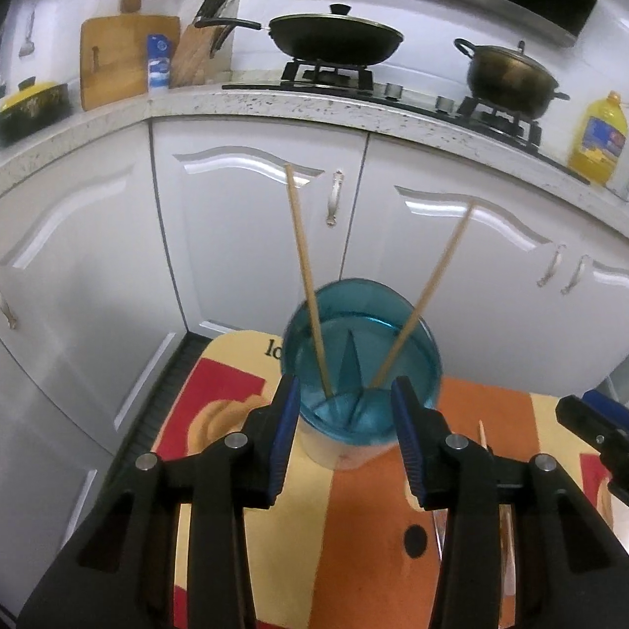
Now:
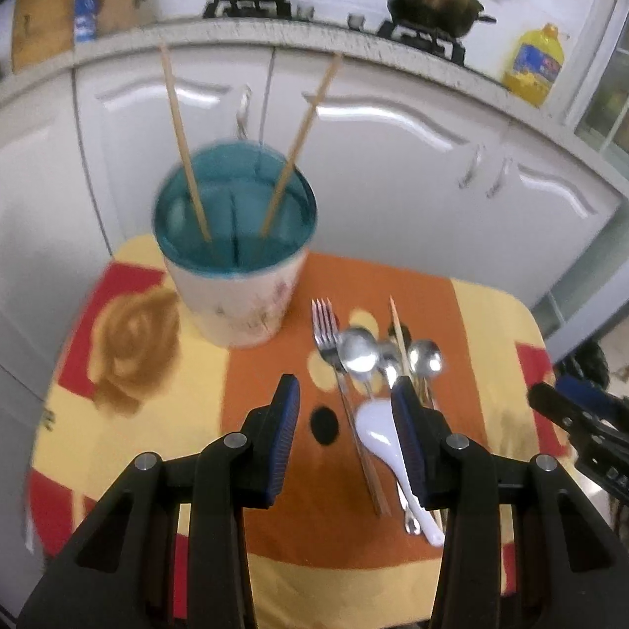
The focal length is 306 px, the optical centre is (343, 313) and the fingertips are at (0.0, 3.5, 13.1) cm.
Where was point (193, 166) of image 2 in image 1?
[317, 305]
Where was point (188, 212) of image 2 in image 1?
[306, 347]
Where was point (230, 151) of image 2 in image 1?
[352, 288]
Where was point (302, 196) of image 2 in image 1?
[426, 346]
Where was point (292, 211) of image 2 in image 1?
[414, 358]
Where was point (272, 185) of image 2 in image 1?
[395, 329]
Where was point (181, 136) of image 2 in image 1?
[306, 267]
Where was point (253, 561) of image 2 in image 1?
out of view
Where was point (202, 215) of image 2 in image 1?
[322, 357]
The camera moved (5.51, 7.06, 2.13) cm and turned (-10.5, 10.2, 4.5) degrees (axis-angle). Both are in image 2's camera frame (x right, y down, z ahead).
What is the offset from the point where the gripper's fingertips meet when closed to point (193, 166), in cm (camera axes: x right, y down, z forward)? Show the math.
Same point in image 1: (317, 305)
Lens distortion: too large to triangulate
Estimated depth ≈ 20.1 cm
Right of the camera ≈ -12.0 cm
Down from the camera ≈ -11.6 cm
Offset = (right, down, depth) − fingertips = (-12.0, -11.6, 20.1) − (0.0, 3.5, 13.1) = (-12.0, -15.1, 7.0) cm
If I closed now, would that point be between the fingertips? no
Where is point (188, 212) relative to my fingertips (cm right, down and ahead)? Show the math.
Same point in image 1: (306, 347)
Lens distortion: too large to triangulate
Estimated depth ≈ 21.3 cm
Right of the camera ≈ -12.5 cm
Down from the camera ≈ -8.1 cm
Offset = (right, down, depth) − fingertips = (-12.5, -8.1, 21.3) − (0.0, 3.5, 13.1) = (-12.5, -11.6, 8.2) cm
If I closed now, would that point be between the fingertips? no
